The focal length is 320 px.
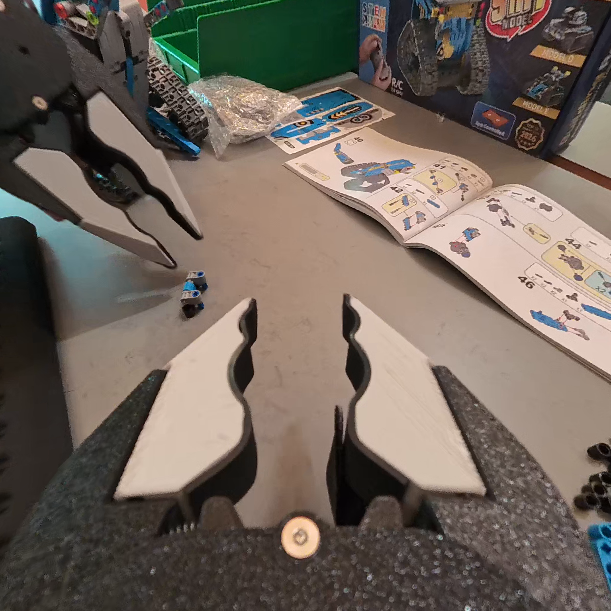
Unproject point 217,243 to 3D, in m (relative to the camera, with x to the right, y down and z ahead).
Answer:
(-0.082, -0.055, 0.304)

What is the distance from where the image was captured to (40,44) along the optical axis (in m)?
0.187

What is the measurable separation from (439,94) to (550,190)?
0.198 m

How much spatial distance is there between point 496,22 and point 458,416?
431 mm

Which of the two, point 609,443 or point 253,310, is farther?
point 609,443

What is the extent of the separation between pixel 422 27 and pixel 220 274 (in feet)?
1.283

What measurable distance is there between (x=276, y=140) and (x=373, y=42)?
8.31 inches

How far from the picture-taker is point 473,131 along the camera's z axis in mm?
417

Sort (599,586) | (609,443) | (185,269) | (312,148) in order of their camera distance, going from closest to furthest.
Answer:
(599,586) → (609,443) → (185,269) → (312,148)

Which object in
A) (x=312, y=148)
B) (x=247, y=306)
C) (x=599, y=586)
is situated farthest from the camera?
(x=312, y=148)

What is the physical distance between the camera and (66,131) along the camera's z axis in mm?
214

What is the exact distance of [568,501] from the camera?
15.8 cm

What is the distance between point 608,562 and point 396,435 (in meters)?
0.158

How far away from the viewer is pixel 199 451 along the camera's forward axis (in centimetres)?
6.7

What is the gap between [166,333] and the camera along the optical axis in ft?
0.789

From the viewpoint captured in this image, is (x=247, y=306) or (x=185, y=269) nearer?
(x=247, y=306)

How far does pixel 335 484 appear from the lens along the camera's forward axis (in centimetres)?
16.7

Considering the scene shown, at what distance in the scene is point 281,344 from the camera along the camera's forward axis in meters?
0.229

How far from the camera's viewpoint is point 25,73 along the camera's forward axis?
18.3 centimetres

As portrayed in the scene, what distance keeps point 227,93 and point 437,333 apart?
14.80 inches

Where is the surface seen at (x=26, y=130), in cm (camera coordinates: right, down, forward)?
(-15.6, -9.6, 18.8)

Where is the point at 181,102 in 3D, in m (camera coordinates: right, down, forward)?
(-0.143, -0.229, 0.389)

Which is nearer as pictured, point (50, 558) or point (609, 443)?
point (50, 558)
